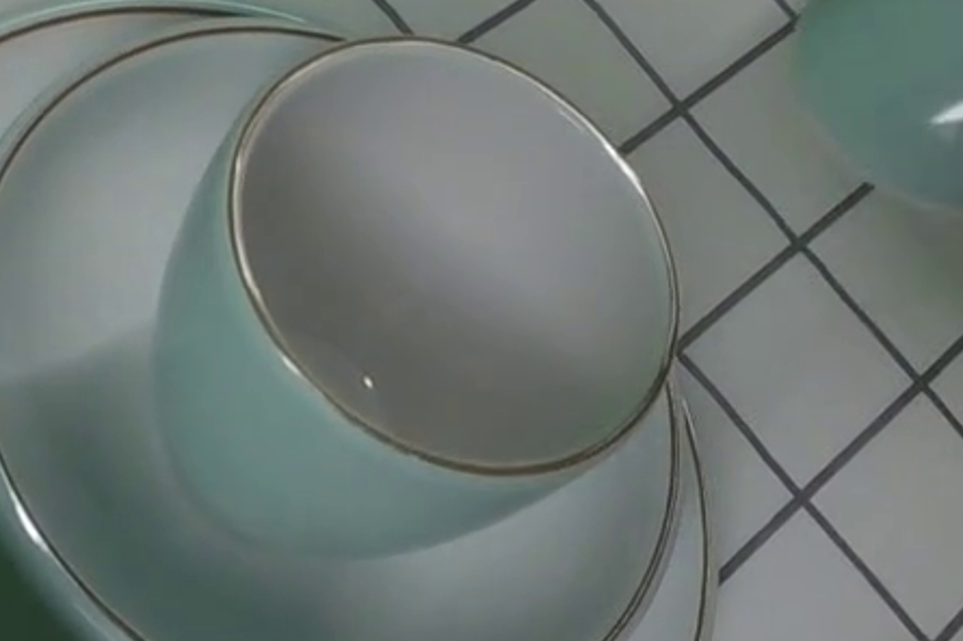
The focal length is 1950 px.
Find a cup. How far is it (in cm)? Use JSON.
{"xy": [414, 349], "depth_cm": 33.4}
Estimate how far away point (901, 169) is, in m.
0.250
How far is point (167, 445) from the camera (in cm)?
32.0
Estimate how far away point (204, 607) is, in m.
0.326
